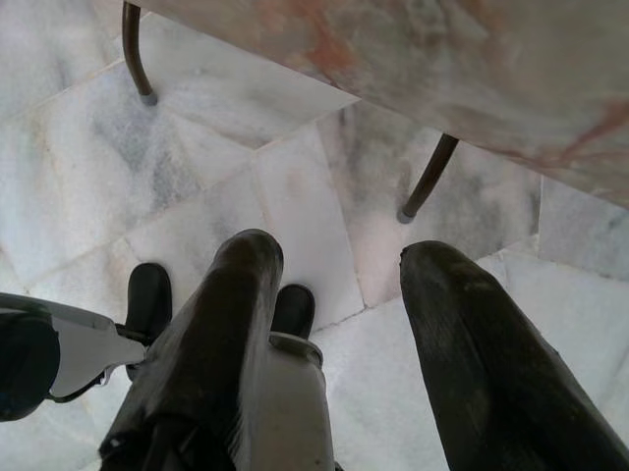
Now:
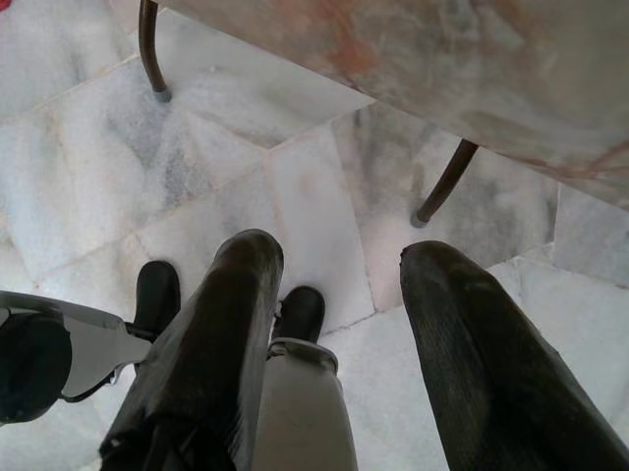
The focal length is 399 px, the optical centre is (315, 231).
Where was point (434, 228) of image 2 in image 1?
[421, 223]
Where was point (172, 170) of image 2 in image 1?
[160, 172]
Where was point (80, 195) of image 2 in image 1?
[68, 200]
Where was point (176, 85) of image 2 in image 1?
[162, 89]
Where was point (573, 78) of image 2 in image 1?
[537, 68]
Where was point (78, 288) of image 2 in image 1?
[68, 293]
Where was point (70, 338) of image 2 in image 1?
[58, 338]
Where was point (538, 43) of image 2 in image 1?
[501, 35]
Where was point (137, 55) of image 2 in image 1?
[122, 59]
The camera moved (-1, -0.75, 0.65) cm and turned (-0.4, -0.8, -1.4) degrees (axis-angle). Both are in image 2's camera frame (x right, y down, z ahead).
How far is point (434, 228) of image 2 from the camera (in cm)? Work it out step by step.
Same point in image 1: (421, 223)
Lens distortion: small
With the camera's turn undone = (421, 223) rotated by (0.4, 0.8, 1.4) degrees = (427, 223)
Shift in x = 427 - 434 = -7 px, too small to triangulate
Estimated depth ≈ 65.1 cm
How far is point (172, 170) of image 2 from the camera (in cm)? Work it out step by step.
Same point in image 1: (160, 172)
Lens distortion: small
With the camera's turn undone = (160, 172) rotated by (0.4, 0.8, 1.4) degrees = (168, 166)
Shift in x = 168 - 172 = -4 px, too small to triangulate
Estimated depth ≈ 66.9 cm
